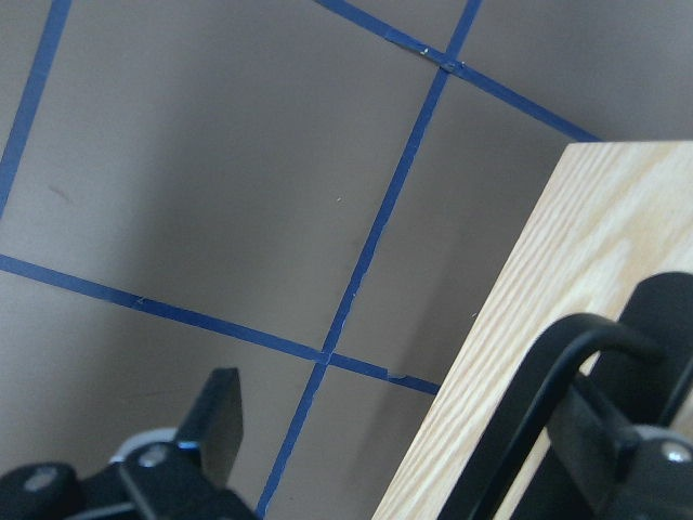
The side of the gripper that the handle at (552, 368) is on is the right.
